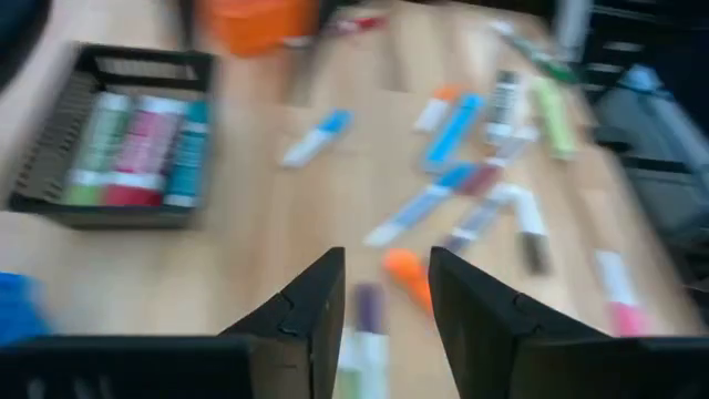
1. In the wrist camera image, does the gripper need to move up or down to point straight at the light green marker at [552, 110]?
up
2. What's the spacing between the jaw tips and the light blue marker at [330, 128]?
9.9 in
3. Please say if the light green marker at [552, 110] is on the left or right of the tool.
right
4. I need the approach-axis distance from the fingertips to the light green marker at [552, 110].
13.3 in
